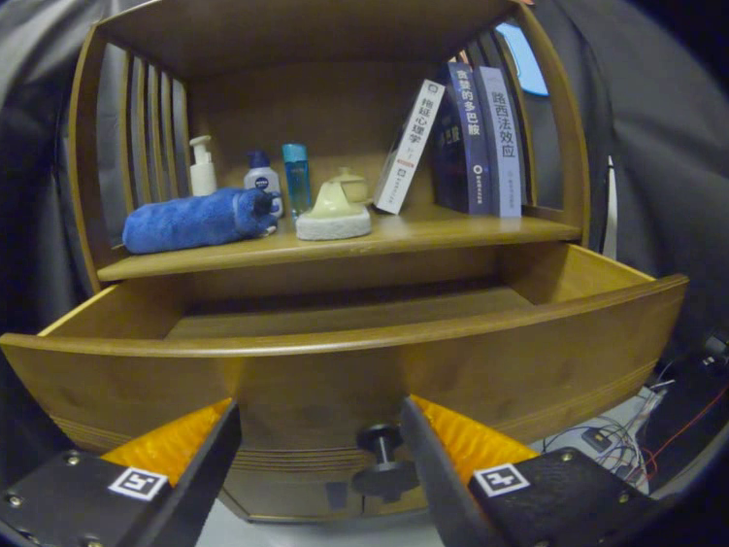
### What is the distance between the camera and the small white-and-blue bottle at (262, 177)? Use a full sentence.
The small white-and-blue bottle at (262, 177) sits 51.0 centimeters from the camera.

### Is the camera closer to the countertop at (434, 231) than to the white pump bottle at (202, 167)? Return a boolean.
true

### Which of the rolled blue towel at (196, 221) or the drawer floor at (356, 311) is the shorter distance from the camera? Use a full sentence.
Comparing the rolled blue towel at (196, 221) with the drawer floor at (356, 311), the nearer to the camera is the rolled blue towel.

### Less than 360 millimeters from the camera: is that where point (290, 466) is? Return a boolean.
true

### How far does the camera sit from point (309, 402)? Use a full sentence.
From where the picture was taken, point (309, 402) is about 13.9 centimeters away.

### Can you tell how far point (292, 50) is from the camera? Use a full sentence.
In this image, the depth of point (292, 50) is roughly 44.1 centimeters.

